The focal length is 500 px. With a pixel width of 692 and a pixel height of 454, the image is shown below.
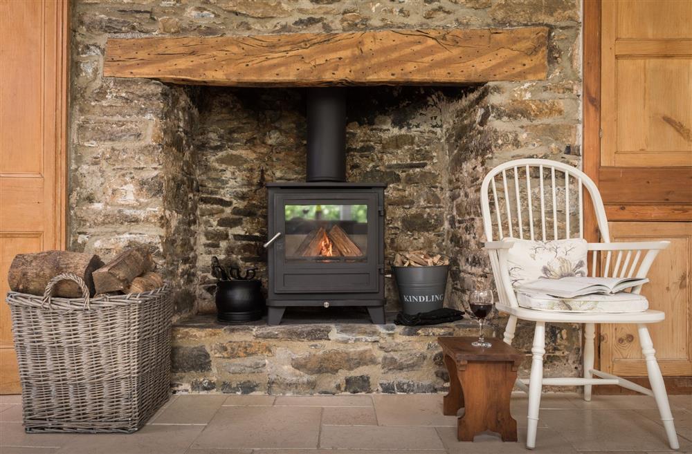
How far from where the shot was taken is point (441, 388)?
8.54ft

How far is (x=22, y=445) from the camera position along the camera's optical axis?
6.36 feet

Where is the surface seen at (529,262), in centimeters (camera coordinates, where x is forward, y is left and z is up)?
(231, -85, -17)

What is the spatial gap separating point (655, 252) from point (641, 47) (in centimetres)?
121

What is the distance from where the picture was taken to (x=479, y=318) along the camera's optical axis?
2.09 meters

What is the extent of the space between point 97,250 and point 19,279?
59 centimetres

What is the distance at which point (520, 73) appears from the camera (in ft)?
8.71

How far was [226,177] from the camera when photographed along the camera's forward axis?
3305 mm

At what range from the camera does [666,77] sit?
2674mm

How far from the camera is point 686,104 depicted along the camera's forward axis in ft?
8.79

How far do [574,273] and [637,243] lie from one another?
0.29 m

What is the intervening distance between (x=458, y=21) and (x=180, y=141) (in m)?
1.72

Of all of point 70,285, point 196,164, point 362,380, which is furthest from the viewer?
point 196,164

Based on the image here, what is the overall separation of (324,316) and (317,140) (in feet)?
3.42

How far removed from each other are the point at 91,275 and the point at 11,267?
1.06 ft

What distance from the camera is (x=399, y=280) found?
2.89 metres

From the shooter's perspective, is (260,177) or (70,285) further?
(260,177)

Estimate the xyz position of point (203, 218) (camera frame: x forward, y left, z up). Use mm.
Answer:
(3289, 945, 59)

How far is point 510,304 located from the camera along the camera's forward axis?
214 cm

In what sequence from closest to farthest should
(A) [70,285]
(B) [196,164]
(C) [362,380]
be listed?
(A) [70,285], (C) [362,380], (B) [196,164]

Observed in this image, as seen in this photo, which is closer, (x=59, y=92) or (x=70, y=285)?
(x=70, y=285)

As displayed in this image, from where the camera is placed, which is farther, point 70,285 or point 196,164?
point 196,164

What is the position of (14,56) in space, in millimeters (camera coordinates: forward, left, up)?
(2605, 1734, 895)
